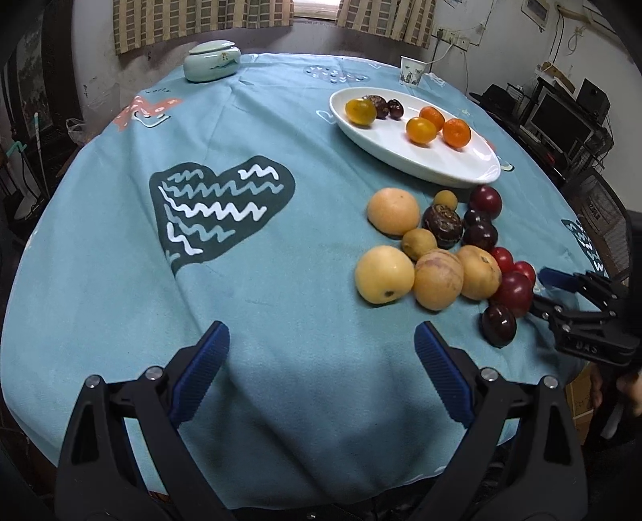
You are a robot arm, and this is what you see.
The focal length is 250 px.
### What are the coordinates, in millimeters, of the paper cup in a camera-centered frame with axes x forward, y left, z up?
[484, -237, 475]

